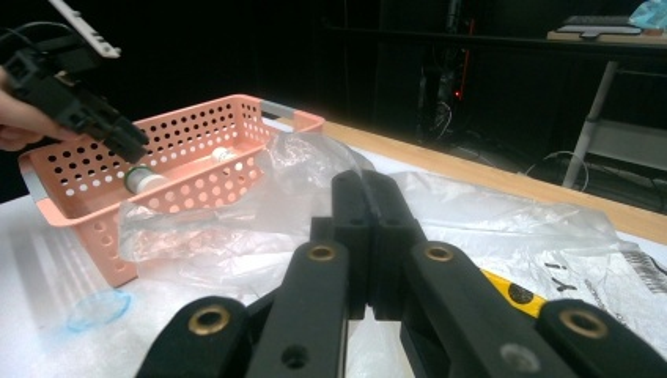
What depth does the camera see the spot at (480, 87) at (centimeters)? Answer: ~194.2 centimeters.
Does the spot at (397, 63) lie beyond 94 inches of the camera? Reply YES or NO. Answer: NO.
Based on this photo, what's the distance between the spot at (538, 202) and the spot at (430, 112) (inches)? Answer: ~67.3 inches.
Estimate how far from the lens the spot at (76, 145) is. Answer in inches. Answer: ~16.5 inches.
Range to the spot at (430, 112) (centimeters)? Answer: ~200.4 centimeters.
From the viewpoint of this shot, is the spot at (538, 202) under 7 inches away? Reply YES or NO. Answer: NO.
